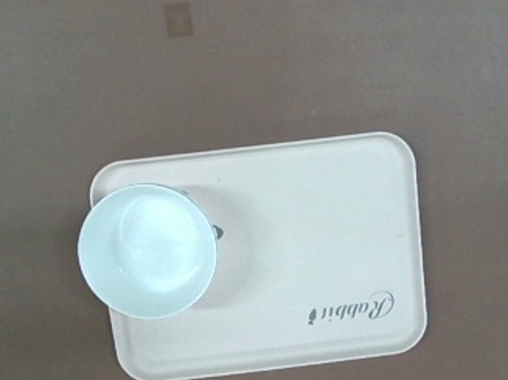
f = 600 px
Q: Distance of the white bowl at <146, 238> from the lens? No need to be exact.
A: 56 cm
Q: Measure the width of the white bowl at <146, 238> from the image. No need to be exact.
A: 12 cm
